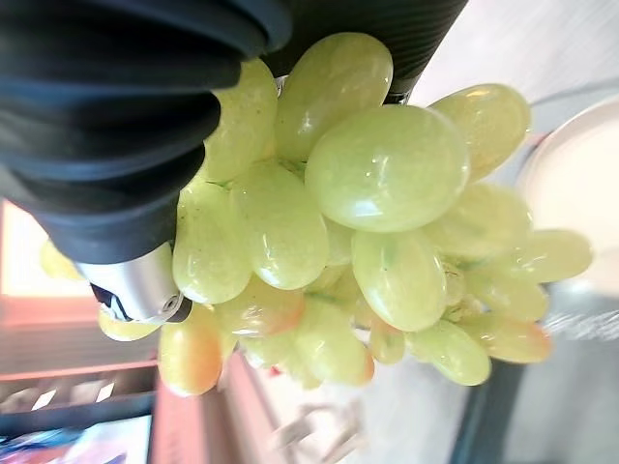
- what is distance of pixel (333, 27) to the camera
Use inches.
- 2.8 in or so.
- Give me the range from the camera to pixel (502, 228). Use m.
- It's roughly 0.081 m from the lens.
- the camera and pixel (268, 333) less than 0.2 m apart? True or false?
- True.
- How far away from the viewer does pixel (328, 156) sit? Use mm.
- Pixel (328, 156) sits about 70 mm away.
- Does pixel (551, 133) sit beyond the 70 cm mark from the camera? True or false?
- False.
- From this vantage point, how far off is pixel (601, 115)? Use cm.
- 32.1 cm.
